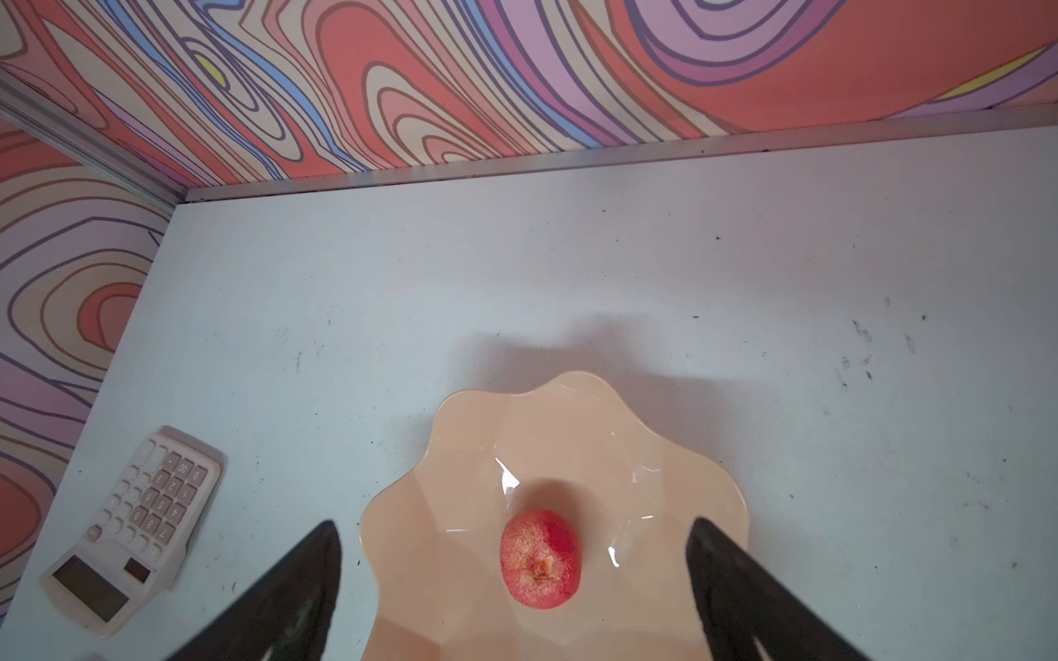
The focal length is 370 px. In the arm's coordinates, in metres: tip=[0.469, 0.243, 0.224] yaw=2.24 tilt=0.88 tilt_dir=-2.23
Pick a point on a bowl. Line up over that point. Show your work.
Bowl: at (556, 448)
Going straight down, the gripper lands at: (585, 501)
Gap right in the picture ~ -0.018 m
Gap up in the picture ~ 0.034 m
Picture right, in the arm's axes = (cos(yaw), sin(yaw)) = (cos(2.24), sin(2.24)) = (-0.620, 0.784)
Picture up, in the arm's axes = (-sin(yaw), cos(yaw)) = (-0.784, -0.620)
Move = gap right * picture right + gap up * picture up = -0.018 * (-0.620, 0.784) + 0.034 * (-0.784, -0.620) = (-0.015, -0.035) m
Target = tip + move = (0.469, 0.243) + (-0.015, -0.035) = (0.454, 0.208) m
Length of the move = sqrt((-0.015)**2 + (-0.035)**2) = 0.038 m
Lined up already (within 0.02 m)? 0.038 >= 0.02, so no
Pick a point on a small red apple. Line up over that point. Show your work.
Small red apple: at (538, 542)
Going straight down, the gripper lands at: (585, 501)
Gap right in the picture ~ -0.027 m
Gap up in the picture ~ -0.022 m
Picture right, in the arm's axes = (cos(yaw), sin(yaw)) = (cos(2.24), sin(2.24)) = (-0.620, 0.784)
Picture up, in the arm's axes = (-sin(yaw), cos(yaw)) = (-0.784, -0.620)
Move = gap right * picture right + gap up * picture up = -0.027 * (-0.620, 0.784) + (-0.022) * (-0.784, -0.620) = (0.034, -0.008) m
Target = tip + move = (0.469, 0.243) + (0.034, -0.008) = (0.503, 0.235) m
Length of the move = sqrt(0.034**2 + (-0.008)**2) = 0.035 m
Lined up already (within 0.02 m)? 0.035 >= 0.02, so no
